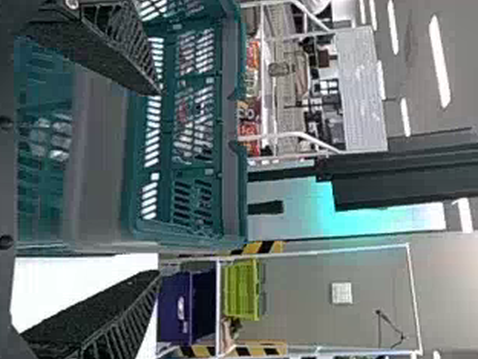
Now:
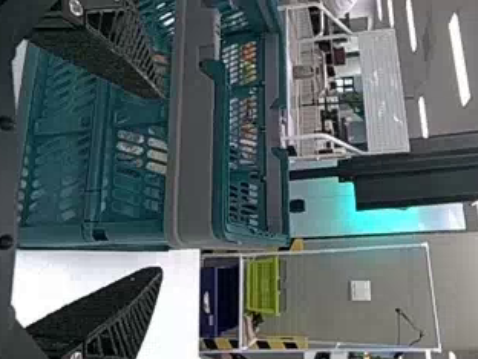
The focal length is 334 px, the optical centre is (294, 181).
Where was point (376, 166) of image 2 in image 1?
[352, 165]
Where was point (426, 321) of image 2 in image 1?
[408, 322]
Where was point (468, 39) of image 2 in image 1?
[447, 41]
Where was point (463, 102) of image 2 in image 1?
[443, 103]
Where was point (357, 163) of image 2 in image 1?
[334, 162]
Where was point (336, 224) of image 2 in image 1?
[316, 226]
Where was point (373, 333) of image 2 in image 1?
[354, 336]
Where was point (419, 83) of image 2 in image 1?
[400, 85]
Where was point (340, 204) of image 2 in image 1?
[319, 205]
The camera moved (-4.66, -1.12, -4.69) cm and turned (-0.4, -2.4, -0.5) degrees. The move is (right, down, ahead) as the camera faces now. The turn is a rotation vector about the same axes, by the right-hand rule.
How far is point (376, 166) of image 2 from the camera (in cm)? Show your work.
Same point in image 1: (352, 165)
Lens distortion: small
Without the rotation = (352, 165) rotated by (0.4, 2.4, 0.5) degrees = (367, 163)
Parallax in x = 367 - 376 = -9 px, too small to triangulate
Depth ≈ 155.3 cm
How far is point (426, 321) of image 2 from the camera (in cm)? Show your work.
Same point in image 1: (408, 322)
Lens distortion: small
Without the rotation = (408, 322) rotated by (0.4, 2.4, 0.5) degrees = (422, 322)
Parallax in x = 422 - 426 = -4 px, too small to triangulate
Depth ≈ 203.8 cm
